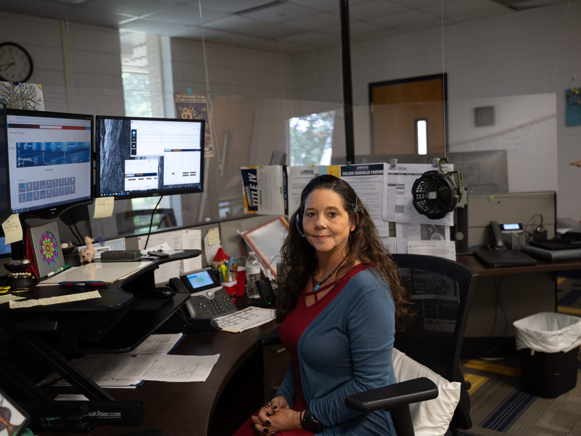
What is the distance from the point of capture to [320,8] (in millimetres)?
4655

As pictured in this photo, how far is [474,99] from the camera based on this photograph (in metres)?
4.19

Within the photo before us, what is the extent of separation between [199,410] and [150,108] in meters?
1.66

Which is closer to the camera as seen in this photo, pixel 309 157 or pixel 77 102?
pixel 77 102

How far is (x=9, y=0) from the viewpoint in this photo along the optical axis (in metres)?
3.71

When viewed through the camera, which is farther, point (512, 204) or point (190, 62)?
point (190, 62)

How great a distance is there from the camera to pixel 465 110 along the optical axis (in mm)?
4085

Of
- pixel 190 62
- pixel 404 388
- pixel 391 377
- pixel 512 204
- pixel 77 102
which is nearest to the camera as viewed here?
pixel 404 388

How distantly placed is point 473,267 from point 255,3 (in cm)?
320

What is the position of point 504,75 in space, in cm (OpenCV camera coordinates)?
(221, -146, 499)

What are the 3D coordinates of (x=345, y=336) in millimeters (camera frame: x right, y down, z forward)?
(147, 318, 1296)

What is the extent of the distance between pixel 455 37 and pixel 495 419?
4.14 meters

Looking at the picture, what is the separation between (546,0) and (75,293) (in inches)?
194

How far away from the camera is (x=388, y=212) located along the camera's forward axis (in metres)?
2.08

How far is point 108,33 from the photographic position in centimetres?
389

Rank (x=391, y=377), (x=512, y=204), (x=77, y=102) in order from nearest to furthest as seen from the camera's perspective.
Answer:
(x=391, y=377), (x=77, y=102), (x=512, y=204)

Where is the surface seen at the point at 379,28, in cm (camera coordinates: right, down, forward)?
(99, -210, 539)

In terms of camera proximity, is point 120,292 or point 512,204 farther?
point 512,204

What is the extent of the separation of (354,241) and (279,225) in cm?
119

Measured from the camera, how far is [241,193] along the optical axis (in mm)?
2675

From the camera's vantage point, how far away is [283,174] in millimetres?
2313

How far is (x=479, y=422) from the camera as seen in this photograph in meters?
2.34

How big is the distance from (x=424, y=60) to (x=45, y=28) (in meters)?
3.84
